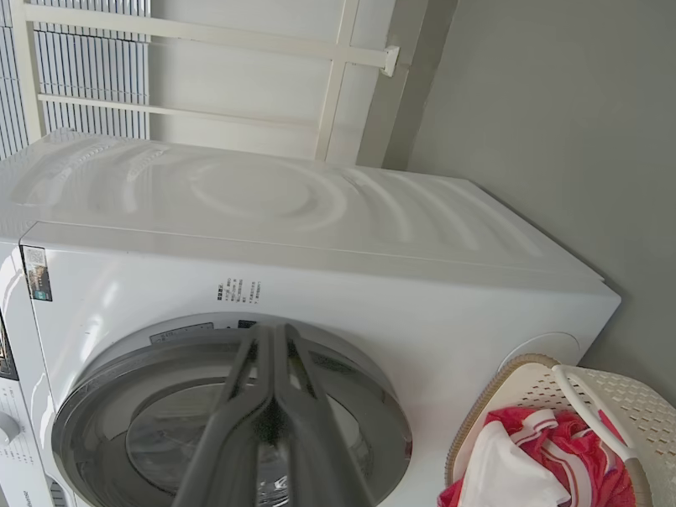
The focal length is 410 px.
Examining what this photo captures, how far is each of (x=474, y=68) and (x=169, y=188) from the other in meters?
0.751

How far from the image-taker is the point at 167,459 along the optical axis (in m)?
0.574

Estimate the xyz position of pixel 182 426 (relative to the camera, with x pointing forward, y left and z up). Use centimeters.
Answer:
(55.4, 22.4, -25.1)

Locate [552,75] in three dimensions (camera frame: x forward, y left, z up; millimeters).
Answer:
(769, -340, 284)

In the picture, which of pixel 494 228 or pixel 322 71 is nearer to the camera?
pixel 494 228

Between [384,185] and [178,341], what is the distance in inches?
19.87

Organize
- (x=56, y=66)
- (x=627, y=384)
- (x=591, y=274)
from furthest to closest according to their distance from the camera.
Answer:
(x=56, y=66) → (x=591, y=274) → (x=627, y=384)

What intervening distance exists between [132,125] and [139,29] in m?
0.282

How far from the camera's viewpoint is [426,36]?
1174mm

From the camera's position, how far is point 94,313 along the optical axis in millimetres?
435

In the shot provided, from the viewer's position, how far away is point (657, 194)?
22.08 inches

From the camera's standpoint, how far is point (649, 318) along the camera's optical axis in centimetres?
54.1

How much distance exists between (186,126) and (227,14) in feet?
1.099

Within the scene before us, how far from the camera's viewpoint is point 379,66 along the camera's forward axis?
51.59 inches

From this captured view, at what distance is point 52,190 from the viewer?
51.8 centimetres

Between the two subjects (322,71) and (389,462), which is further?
(322,71)

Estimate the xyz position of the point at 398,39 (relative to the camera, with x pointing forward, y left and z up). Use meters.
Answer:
(1.282, -0.159, 0.599)

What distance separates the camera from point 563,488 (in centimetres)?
50.3

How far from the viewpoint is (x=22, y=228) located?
16.41 inches

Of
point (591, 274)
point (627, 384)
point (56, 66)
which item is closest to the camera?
point (627, 384)

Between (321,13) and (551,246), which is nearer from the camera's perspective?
(551,246)

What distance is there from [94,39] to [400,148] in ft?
3.104

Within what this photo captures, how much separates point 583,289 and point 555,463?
215 mm
